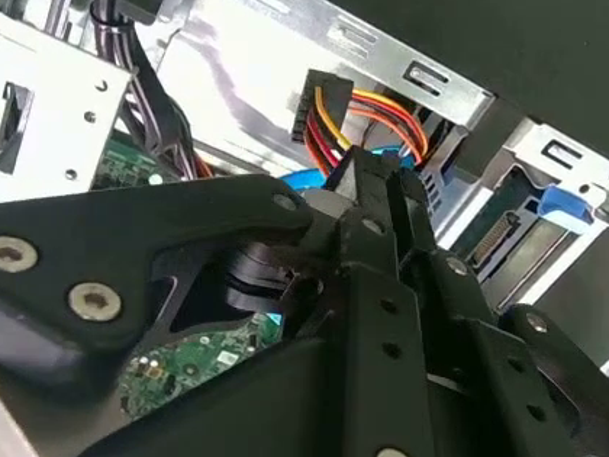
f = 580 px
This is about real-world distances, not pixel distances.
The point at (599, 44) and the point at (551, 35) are 13 millimeters apart.
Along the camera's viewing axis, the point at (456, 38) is 136 millimeters out.
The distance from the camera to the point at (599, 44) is 136 millimeters.
